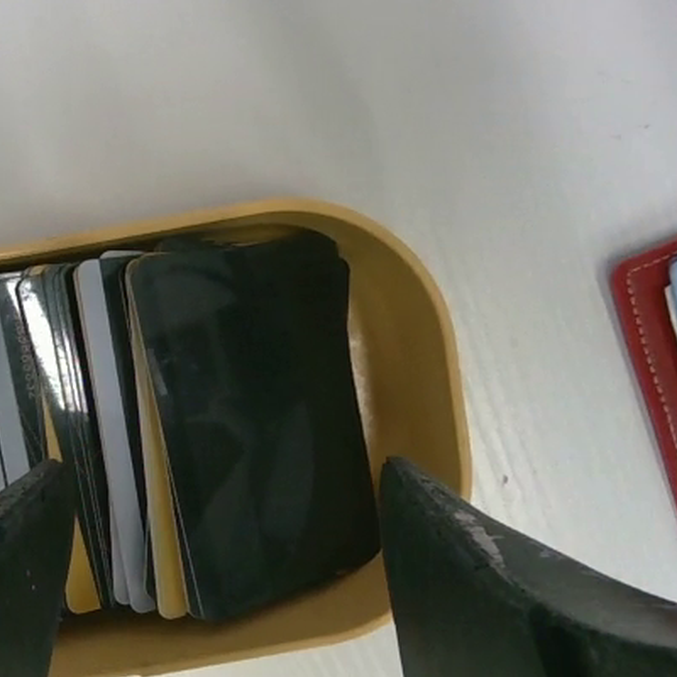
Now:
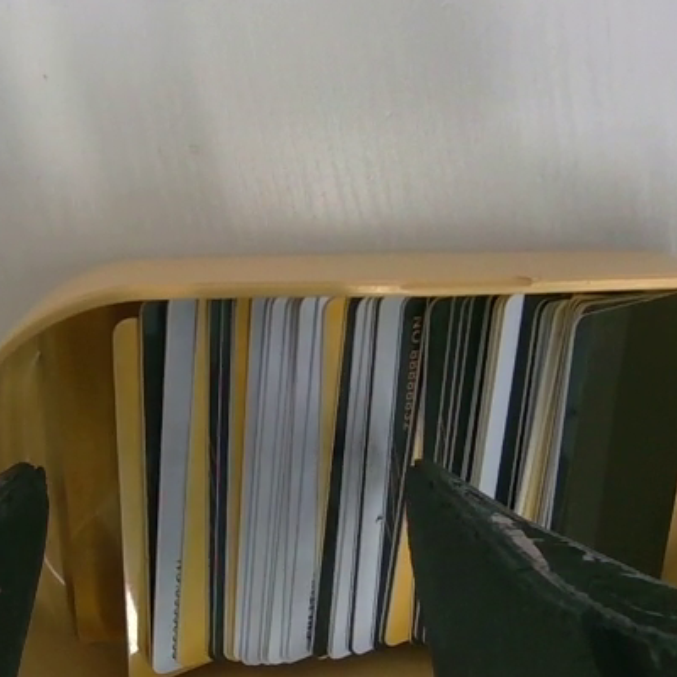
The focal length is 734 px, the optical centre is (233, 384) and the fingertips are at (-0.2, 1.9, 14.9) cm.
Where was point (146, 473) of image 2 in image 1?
out of view
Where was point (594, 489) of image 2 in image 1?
[226, 429]
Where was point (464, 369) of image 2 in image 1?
[68, 337]
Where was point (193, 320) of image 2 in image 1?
out of view
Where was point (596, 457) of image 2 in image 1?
[211, 398]
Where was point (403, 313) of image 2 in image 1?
out of view
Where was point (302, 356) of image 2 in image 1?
out of view
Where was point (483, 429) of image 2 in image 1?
[94, 387]
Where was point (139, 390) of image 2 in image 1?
out of view
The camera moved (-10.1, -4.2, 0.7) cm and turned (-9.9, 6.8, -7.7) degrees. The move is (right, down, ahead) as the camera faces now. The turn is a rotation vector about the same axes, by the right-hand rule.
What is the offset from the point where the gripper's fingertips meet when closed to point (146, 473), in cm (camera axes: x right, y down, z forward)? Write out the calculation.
Match in image 1: out of view, so can't triangulate
Depth by eye ≈ 14.9 cm
Right of the camera = (x − centre x) × depth / focal length = (146 − 233) × 14.9 / 734 = -1.8 cm
Down from the camera = (y − centre y) × depth / focal length = (473 − 384) × 14.9 / 734 = 1.8 cm
Offset = (right, down, depth) − fingertips = (-1.8, 1.8, 14.9) − (-0.2, 1.9, 14.9) = (-1.6, -0.1, 0.0) cm
Between the fingers? yes
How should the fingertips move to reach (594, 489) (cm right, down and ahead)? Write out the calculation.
Match in image 1: (226, 429)
Lens distortion: small
Corrected for the turn = (226, 429) rotated by (9.9, -6.8, 7.7) degrees = (141, 295)
Disparity in x = 141 − 594 = -453 px
Pixels from centre = 141 − 233 = -92 px
Depth = (focal length × move right − pixels from centre × move ahead) / disparity = (734 × (-10.1) − (-92) × 0.7) / (-453) = (-7413.4 − (-64.4)) / (-453) = -7349 / (-453) = 16.2 cm
Right of the camera = (x − centre x) × depth / focal length = (594 − 233) × 16.2 / 734 = 8.0 cm
Down from the camera = (y − centre y) × depth / focal length = (489 − 384) × 16.2 / 734 = 2.3 cm
Offset = (right, down, depth) − fingertips = (8.0, 2.3, 16.2) − (-0.2, 1.9, 14.9) = (8.2, 0.4, 1.3) cm
Between the fingers? no
